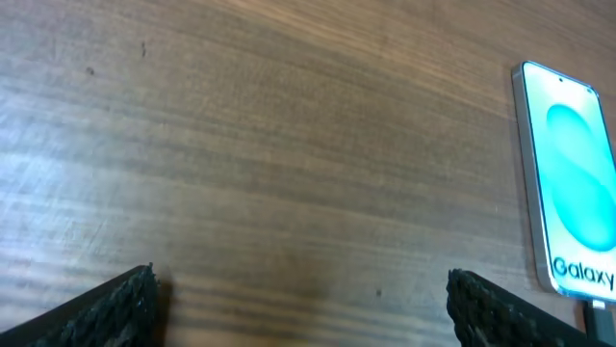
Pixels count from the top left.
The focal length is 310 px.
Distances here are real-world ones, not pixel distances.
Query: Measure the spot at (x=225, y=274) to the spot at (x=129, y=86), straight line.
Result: 8.2 centimetres.
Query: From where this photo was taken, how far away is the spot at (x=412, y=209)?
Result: 14.7 centimetres.
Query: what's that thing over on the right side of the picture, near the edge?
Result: it looks like a phone, or a phone-shaped gadget, with a turquoise front.
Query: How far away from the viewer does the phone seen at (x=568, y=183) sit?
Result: 18.0 centimetres.
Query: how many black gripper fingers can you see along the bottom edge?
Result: there are two black gripper fingers.
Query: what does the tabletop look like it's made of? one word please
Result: wood
